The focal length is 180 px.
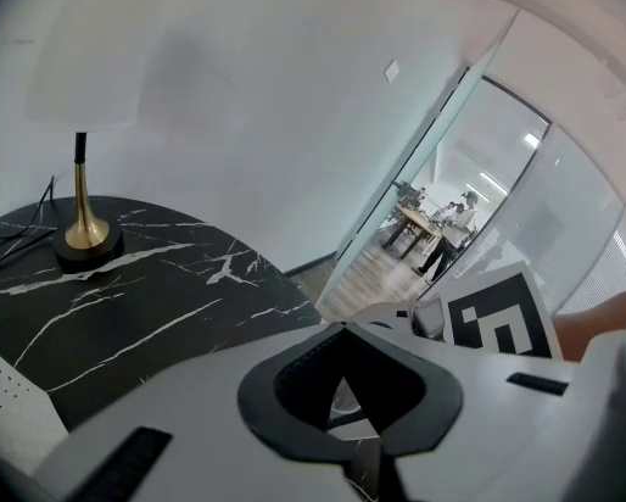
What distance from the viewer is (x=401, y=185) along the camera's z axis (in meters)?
0.745

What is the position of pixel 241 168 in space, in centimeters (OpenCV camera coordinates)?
(-22.5, -24.7, 52.3)

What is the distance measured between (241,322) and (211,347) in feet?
0.213

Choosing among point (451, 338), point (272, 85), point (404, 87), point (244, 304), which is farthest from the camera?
point (404, 87)

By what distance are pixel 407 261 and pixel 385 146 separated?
2166mm

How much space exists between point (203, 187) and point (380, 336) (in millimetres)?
572

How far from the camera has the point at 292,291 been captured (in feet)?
1.313

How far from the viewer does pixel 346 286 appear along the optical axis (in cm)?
172.0

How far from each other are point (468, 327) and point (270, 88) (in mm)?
596

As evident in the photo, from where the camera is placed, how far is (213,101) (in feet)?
1.083

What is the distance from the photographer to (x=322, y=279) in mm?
1479

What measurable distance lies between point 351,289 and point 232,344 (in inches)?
61.27

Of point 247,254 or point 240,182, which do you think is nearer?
point 247,254

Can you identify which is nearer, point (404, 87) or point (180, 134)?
point (180, 134)

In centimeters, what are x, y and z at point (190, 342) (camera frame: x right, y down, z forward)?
(-17.5, 13.2, 23.2)

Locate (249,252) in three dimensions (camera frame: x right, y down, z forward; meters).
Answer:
(-0.147, 0.006, 0.422)

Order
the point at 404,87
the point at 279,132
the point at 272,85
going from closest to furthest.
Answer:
the point at 272,85 → the point at 279,132 → the point at 404,87

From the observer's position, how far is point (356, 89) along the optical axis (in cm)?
52.8

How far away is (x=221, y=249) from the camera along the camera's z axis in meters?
0.387

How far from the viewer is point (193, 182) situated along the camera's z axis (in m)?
0.447

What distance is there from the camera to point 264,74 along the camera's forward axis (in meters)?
0.342

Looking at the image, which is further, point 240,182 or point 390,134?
point 390,134

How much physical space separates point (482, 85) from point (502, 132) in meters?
0.673
